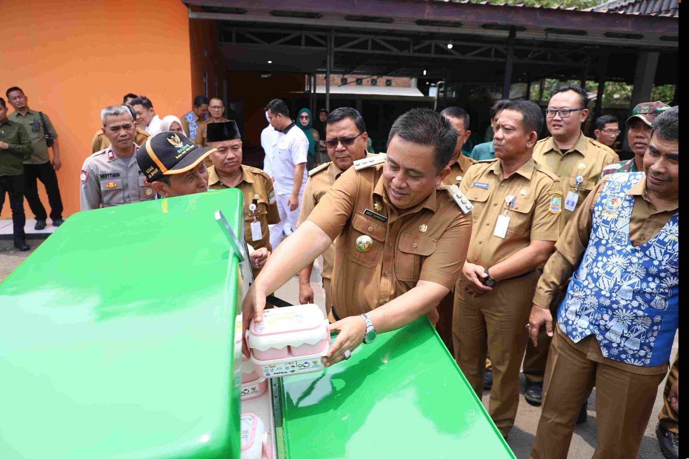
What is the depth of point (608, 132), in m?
4.69
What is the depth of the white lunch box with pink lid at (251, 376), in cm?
110.3
